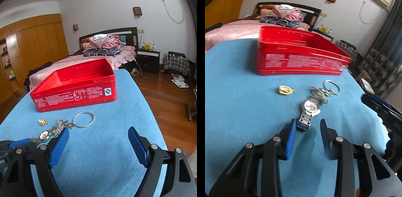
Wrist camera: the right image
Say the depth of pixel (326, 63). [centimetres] Around 21.1cm.
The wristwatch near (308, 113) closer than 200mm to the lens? yes
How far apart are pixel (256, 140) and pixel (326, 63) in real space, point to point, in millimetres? Somewhere around 212mm.
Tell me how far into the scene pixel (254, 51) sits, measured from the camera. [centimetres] About 23.0cm.
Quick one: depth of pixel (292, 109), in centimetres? Maybe 14.4cm.
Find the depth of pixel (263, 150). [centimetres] Depth: 6.5cm.
